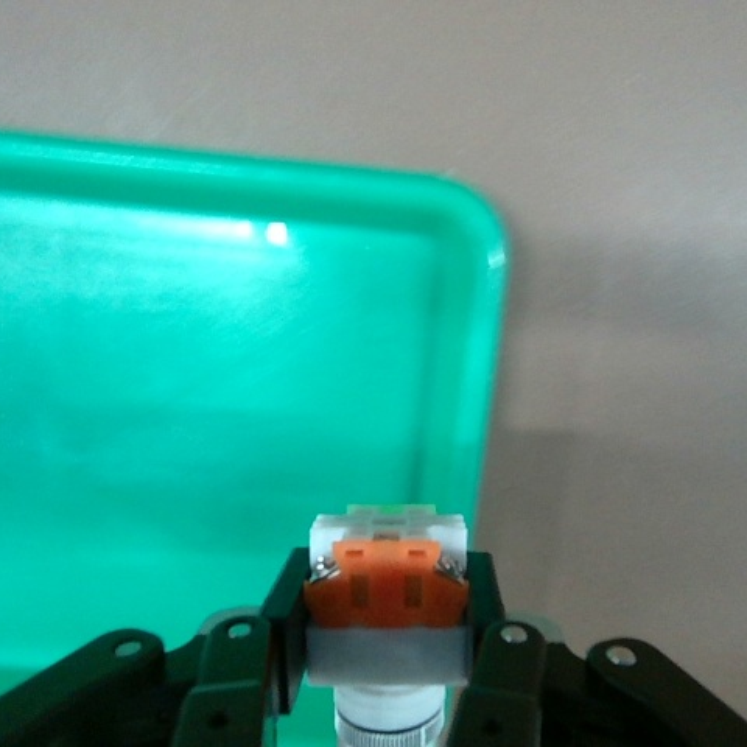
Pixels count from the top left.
**need width of the orange terminal block**
2.0 cm

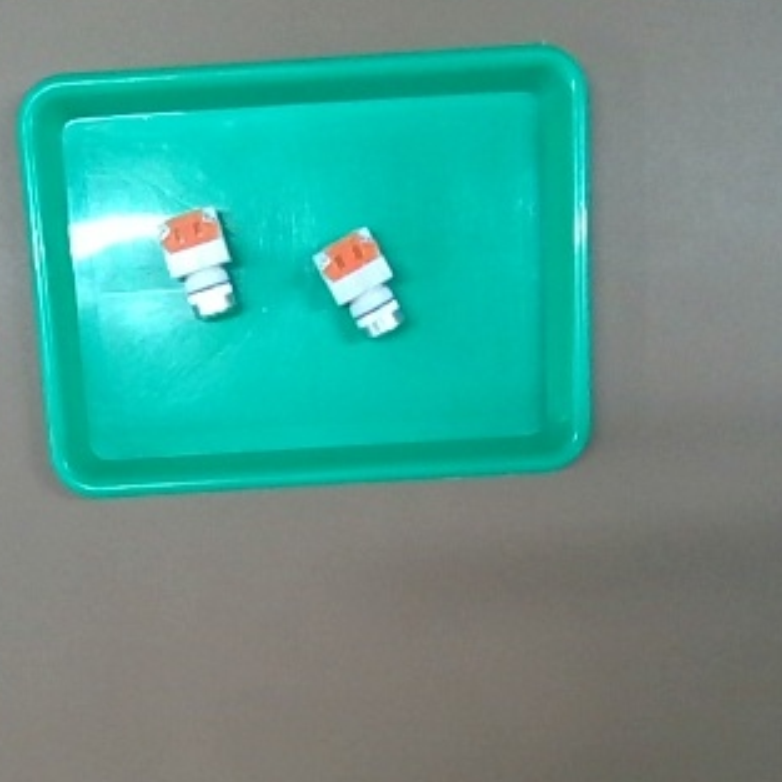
**need width of the green tray
A. 33.4 cm
B. 16.4 cm**
A. 33.4 cm

